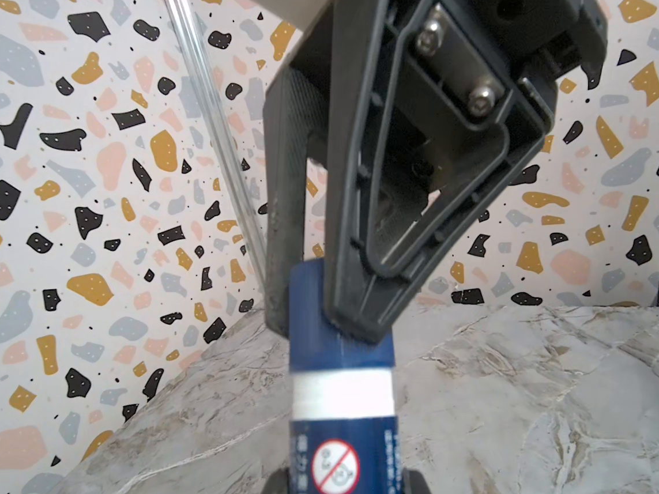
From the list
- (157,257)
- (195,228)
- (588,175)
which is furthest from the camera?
(195,228)

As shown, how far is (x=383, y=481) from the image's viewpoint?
0.08 metres

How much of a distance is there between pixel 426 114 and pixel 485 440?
15.15 inches

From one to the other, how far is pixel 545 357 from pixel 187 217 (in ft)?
2.06

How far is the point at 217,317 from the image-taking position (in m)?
0.78

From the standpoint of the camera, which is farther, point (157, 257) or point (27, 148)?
point (157, 257)

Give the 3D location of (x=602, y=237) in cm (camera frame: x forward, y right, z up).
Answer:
(57.5, 42.1, 1.2)

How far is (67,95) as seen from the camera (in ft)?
1.92

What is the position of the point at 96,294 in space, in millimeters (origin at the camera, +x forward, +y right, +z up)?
(592, -342, -69)

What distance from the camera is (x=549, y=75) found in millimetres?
115

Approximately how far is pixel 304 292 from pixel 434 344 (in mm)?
513

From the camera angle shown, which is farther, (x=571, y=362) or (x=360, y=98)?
(x=571, y=362)

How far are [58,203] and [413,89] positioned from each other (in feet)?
1.98

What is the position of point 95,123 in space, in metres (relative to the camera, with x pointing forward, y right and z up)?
(0.615, -0.345, 0.169)

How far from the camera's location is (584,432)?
0.37 meters

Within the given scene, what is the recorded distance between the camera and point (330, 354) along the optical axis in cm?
8.2

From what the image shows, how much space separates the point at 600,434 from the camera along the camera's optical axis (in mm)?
359

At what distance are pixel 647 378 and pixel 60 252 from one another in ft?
2.47

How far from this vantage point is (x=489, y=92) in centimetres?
10.3

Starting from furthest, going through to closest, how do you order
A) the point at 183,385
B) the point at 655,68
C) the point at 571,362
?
the point at 183,385, the point at 655,68, the point at 571,362

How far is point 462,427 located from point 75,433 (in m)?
0.53

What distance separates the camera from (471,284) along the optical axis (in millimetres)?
695

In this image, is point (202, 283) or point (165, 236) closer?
point (165, 236)
